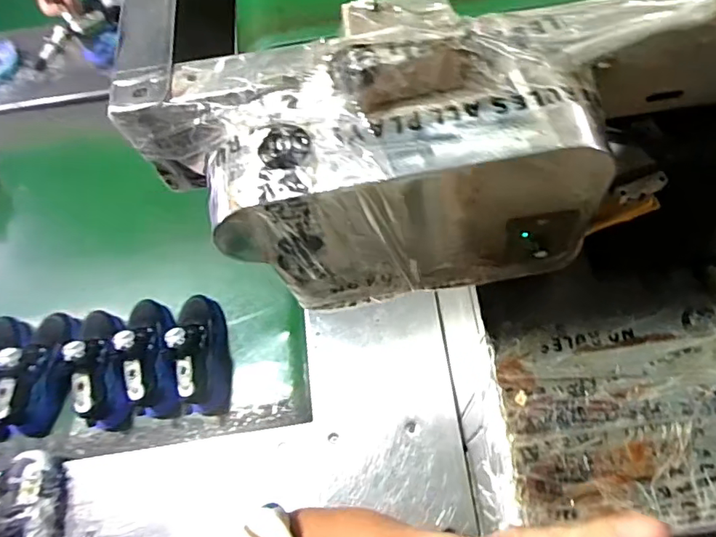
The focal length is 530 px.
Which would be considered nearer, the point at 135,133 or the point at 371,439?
the point at 135,133

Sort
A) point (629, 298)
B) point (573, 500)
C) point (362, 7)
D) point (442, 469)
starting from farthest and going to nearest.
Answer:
point (442, 469) > point (629, 298) > point (573, 500) > point (362, 7)

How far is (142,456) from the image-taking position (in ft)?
3.05

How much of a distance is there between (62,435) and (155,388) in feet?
0.68

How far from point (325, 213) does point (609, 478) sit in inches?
13.43

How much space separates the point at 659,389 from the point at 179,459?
30.31 inches

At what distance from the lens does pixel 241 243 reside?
1.256ft

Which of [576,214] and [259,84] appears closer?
[259,84]

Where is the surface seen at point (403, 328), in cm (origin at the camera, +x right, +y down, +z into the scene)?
(8.3, 11.0, 95.1)

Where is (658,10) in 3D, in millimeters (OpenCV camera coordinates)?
(201, -172, 339)

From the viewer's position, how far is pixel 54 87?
129.7cm

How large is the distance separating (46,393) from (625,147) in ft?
3.22

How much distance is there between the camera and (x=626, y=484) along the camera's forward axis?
0.44 meters

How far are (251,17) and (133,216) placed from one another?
3.521 feet

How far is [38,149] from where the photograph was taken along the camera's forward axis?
1.19 meters

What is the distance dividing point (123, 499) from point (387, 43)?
2.874ft

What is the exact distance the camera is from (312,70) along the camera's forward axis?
35.3cm

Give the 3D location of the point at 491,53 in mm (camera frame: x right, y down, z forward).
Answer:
(87, -140, 339)

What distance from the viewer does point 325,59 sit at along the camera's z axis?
0.36 meters

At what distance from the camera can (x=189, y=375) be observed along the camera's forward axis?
35.55 inches

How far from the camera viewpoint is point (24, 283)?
127.4 cm

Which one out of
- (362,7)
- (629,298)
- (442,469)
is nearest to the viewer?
(362,7)

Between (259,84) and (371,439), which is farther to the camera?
(371,439)
